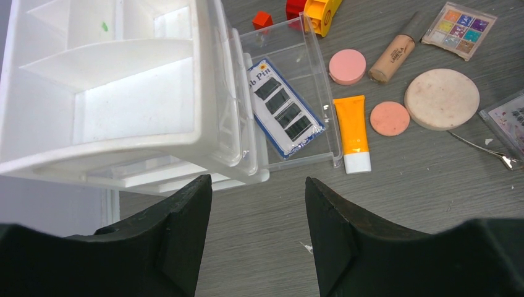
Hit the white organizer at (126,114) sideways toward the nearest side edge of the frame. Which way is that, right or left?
left

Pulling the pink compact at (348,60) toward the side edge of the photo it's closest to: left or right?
right

